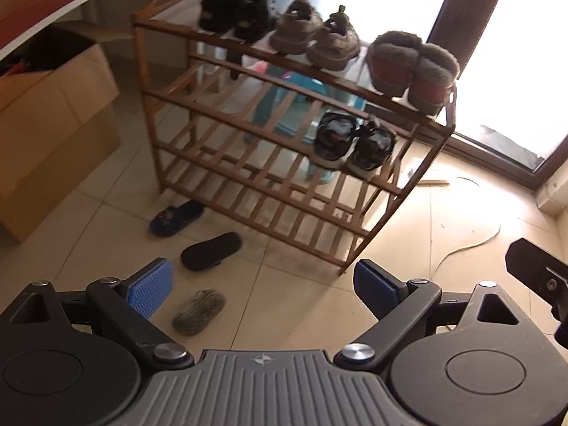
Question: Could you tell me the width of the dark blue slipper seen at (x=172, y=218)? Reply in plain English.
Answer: About 9 centimetres.

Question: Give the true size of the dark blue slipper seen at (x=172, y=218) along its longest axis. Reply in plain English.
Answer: That's around 20 centimetres.

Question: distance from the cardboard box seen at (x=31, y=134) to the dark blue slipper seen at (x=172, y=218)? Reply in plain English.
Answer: Straight line: 54 centimetres.

